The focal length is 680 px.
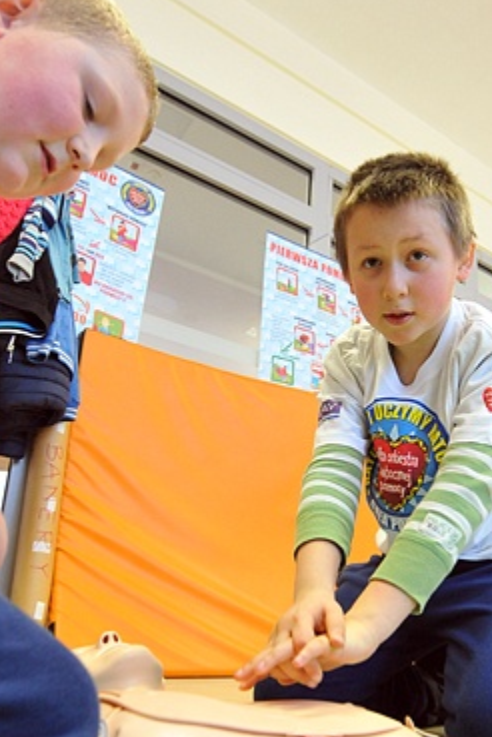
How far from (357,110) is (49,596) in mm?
2413

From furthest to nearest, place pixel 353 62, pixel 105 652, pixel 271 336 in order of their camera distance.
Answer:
1. pixel 353 62
2. pixel 271 336
3. pixel 105 652

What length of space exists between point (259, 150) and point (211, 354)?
931 millimetres

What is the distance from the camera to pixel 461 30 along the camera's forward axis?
9.42ft

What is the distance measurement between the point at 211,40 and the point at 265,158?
1.48ft

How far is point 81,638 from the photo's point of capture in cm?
149

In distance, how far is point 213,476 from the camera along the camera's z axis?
192 centimetres

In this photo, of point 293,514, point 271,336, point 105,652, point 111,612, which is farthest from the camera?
point 271,336

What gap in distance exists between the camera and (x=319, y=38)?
291cm

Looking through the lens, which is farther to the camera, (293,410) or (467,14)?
(467,14)

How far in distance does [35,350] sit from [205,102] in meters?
1.52

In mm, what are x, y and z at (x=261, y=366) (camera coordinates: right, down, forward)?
(49, -2, 2331)

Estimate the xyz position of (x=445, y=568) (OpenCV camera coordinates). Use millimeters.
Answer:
(222, 224, 754)

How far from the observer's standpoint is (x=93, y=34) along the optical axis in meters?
0.61

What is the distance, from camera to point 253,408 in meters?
2.11

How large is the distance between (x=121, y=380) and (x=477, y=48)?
2143 millimetres

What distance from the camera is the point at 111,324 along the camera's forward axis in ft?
6.49

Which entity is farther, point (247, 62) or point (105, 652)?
point (247, 62)

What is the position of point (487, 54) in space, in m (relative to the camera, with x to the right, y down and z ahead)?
(0.99, -1.28, 2.98)

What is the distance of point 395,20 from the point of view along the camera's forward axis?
9.28 ft

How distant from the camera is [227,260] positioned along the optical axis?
8.22ft

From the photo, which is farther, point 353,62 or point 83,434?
point 353,62

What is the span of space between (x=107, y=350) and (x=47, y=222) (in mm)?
557
